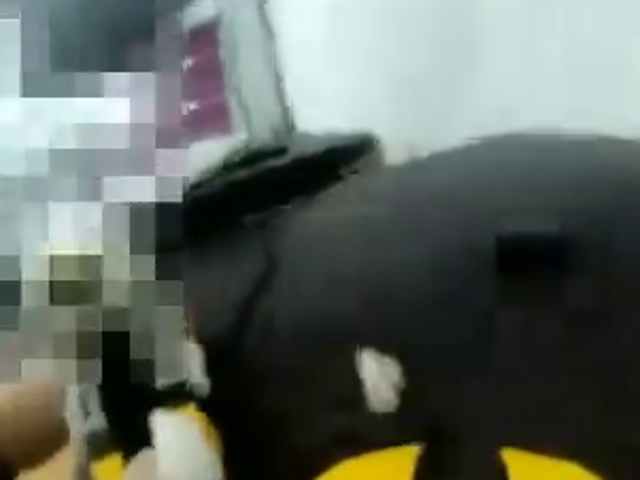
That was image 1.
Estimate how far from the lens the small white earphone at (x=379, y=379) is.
20.7 cm
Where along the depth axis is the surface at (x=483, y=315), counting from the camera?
24.4 cm
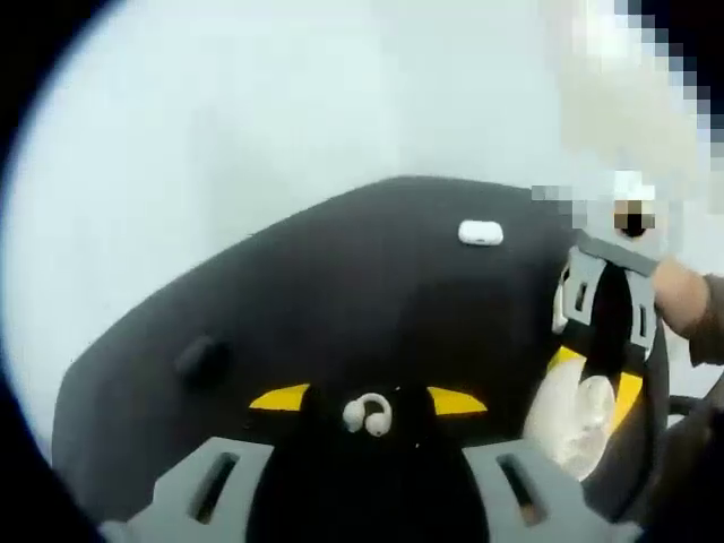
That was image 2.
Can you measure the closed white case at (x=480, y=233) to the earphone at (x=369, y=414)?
24.2 cm
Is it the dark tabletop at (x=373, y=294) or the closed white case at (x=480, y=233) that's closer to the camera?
the dark tabletop
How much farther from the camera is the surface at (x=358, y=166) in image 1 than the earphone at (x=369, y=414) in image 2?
130.0 cm
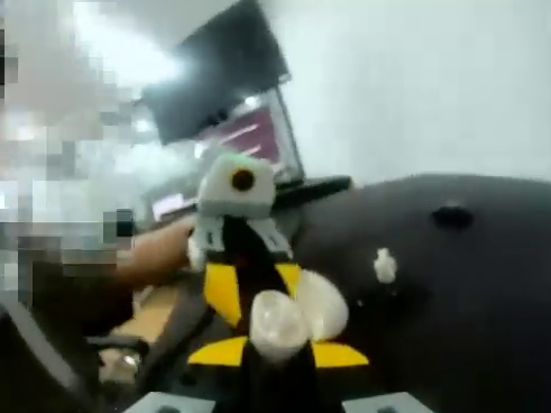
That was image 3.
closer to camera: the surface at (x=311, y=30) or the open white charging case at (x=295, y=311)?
the open white charging case at (x=295, y=311)
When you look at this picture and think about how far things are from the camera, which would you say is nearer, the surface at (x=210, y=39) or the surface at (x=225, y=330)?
the surface at (x=225, y=330)
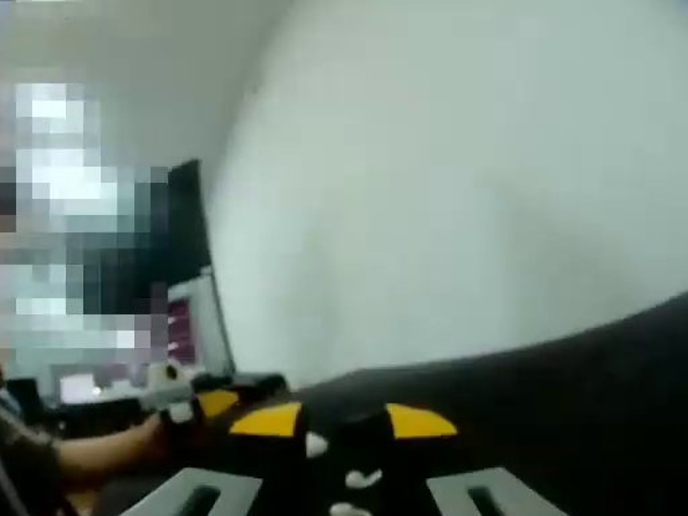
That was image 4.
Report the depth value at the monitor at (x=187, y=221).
70.2 cm
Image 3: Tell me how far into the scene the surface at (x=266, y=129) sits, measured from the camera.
74.9 cm
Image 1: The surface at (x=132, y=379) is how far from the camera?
22.8 cm
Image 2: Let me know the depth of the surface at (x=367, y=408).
12.0 cm
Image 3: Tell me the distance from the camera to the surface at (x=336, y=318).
9.3 cm
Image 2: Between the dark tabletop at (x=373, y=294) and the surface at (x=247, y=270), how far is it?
21.1 cm
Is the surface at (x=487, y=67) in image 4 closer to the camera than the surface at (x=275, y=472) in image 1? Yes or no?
no
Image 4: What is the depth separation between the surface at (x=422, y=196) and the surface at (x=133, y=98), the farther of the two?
56.3 cm
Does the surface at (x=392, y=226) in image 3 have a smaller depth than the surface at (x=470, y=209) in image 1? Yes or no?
yes
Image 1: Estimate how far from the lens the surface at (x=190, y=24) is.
71.8 cm
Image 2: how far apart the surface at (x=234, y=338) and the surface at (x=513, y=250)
31.9 cm
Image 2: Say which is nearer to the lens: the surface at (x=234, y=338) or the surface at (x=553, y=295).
the surface at (x=553, y=295)
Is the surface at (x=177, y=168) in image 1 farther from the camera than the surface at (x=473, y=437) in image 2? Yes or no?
yes
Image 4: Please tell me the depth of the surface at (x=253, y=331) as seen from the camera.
160.8 cm
